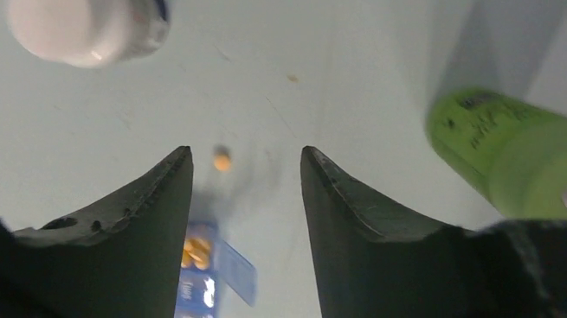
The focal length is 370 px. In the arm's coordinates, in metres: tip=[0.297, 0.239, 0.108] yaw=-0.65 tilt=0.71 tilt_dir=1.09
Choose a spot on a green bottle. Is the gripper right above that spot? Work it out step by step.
Green bottle: pixel (531, 155)
Where the gripper would land: (268, 112)
Error right in the picture ≈ 0.108 m
Error up in the picture ≈ 0.003 m
Picture right, in the arm's axes = (cos(yaw), sin(yaw)) = (cos(-0.65), sin(-0.65)) = (0.796, -0.605)
Picture up, in the arm's axes = (-sin(yaw), cos(yaw)) = (0.605, 0.796)
Move = error right × picture right + error up × picture up = 0.108 × (0.796, -0.605) + 0.003 × (0.605, 0.796) = (0.088, -0.063) m
Goal = tip + move = (0.297, 0.239) + (0.088, -0.063) = (0.385, 0.176) m
Distance to move = √(0.088² + (-0.063)²) = 0.108 m
Lined up (within 0.02 m)? 0.108 ≥ 0.02, so no
